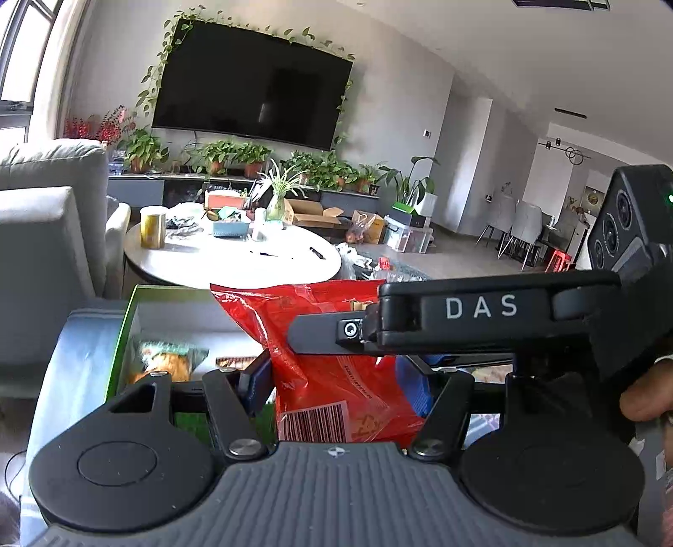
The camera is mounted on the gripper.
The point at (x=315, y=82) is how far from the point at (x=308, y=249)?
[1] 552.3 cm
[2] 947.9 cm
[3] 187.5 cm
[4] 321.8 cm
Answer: [3] 187.5 cm
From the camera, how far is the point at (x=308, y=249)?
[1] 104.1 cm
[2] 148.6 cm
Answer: [1] 104.1 cm
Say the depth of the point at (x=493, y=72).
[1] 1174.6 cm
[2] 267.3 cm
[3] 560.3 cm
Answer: [2] 267.3 cm
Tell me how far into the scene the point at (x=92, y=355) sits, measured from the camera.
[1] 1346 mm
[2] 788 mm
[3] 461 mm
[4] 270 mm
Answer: [4] 270 mm
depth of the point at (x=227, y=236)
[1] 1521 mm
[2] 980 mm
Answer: [2] 980 mm
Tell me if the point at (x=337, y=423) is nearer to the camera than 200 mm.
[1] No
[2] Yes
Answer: [2] Yes
